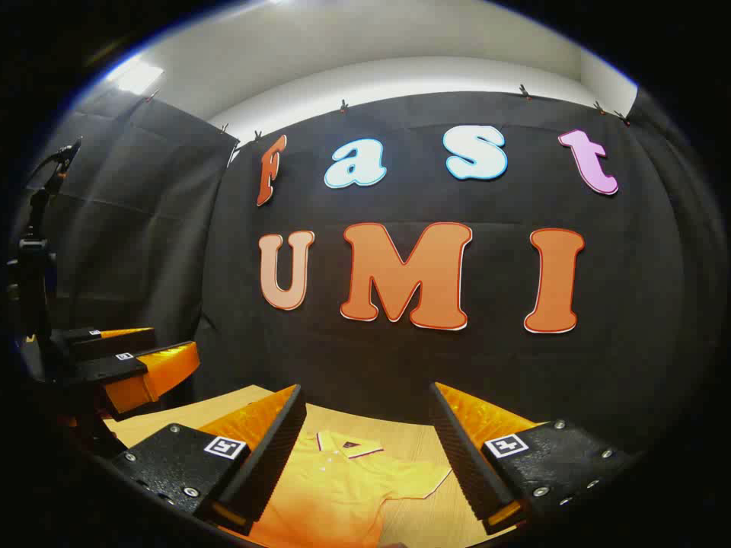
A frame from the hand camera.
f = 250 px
the spot at pixel (557, 329) camera distance ... 492mm.
the spot at pixel (535, 261) camera distance ... 529mm.
the spot at pixel (178, 227) camera distance ... 740mm.
the spot at pixel (545, 228) camera distance ... 519mm.
the spot at pixel (353, 112) camera distance ... 760mm.
the spot at pixel (370, 427) camera distance ... 600mm.
the spot at pixel (178, 227) distance from the spot at pixel (557, 329) ... 1331mm.
